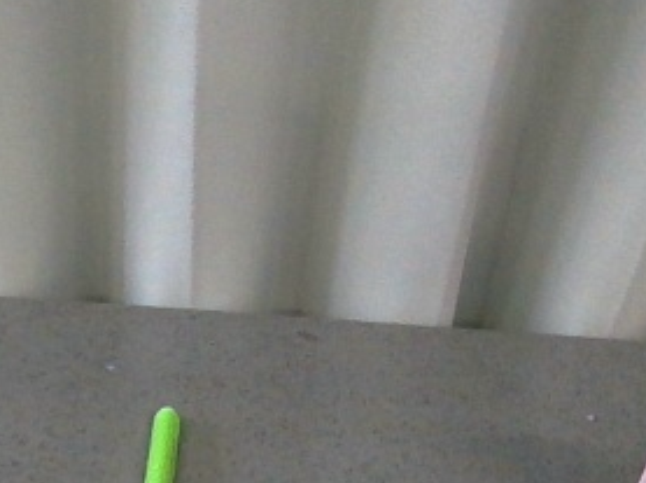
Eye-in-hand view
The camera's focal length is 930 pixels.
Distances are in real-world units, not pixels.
Q1. Give an estimate of the distance between the spot at pixel [96, 269] and the spot at pixel [495, 316].
A1. 31.0 cm.

Q2. Please report the distance between the lens and the spot at pixel [614, 386].
A2. 66.3 cm.

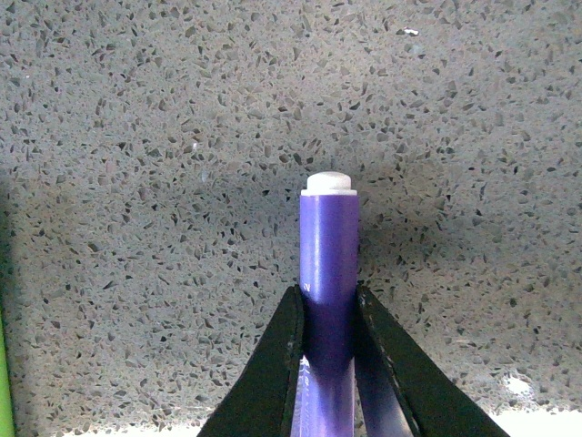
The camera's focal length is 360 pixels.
Q3. Give an estimate of the distance between the spot at pixel [334, 74] and the spot at pixel [108, 91].
A3. 6.7 cm.

Q4. Please report the distance between the lens and the spot at pixel [205, 153].
A4. 10.7 cm.

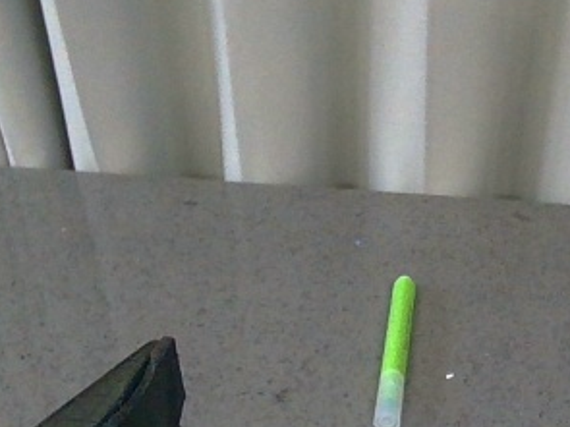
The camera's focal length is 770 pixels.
Q5. Give an estimate of the distance between the spot at pixel [244, 312] and the spot at pixel [395, 43].
A5. 24.4 cm.

Q6. Please report the distance between the lens and the spot at pixel [2, 180].
A6. 74.3 cm.

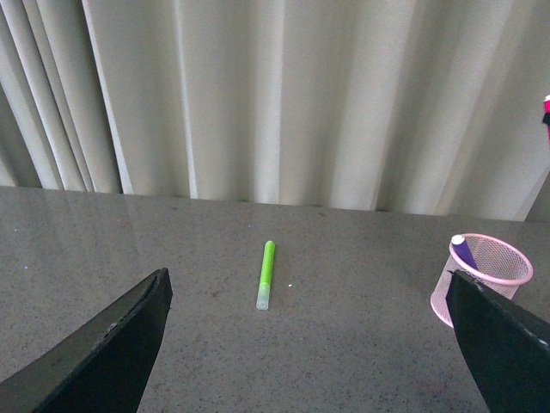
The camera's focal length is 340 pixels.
Q7. Give an estimate of the distance between the spot at pixel [442, 280] and the spot at pixel [145, 201].
A7. 54.7 cm.

Q8. Please report the distance between the lens and the spot at pixel [507, 367].
A8. 7.8 cm.

